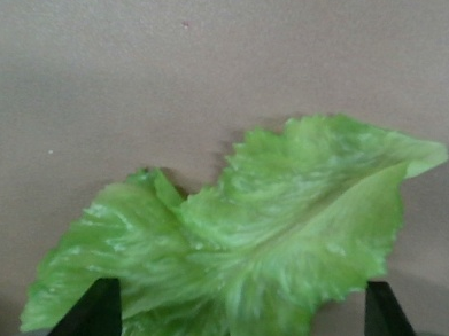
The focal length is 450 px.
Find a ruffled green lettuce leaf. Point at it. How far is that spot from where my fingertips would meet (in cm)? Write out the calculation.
Where the fingertips would meet: pixel (246, 294), depth ~ 16.4 cm
Ruffled green lettuce leaf: pixel (225, 268), depth ~ 15.5 cm
Ahead = object depth - fingertip depth = 15.5 - 16.4 = -0.9 cm
Right of the fingertips ~ -0.7 cm
Down from the fingertips ~ -1.2 cm
Total distance = sqrt(ahead**2 + right**2 + down**2) = sqrt((-0.9)**2 + (-0.7)**2 + (-1.2)**2) = 1.7 cm
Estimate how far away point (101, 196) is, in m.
0.155
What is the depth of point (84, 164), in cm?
16.6
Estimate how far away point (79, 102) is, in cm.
16.4
